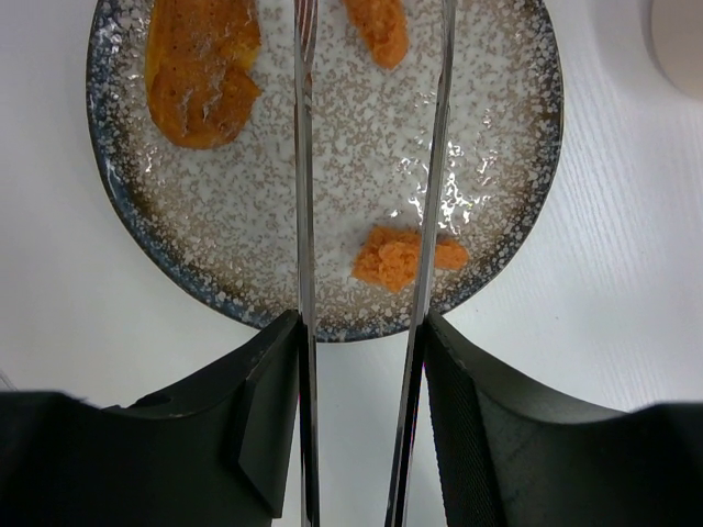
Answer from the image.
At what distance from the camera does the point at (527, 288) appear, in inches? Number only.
11.8
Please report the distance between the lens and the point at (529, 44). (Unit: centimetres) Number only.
23.8
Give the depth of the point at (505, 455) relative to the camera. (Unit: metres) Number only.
0.059
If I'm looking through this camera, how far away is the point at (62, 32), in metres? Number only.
0.251
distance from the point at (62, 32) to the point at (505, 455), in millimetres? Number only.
319
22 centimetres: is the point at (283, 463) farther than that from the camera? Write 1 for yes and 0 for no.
0
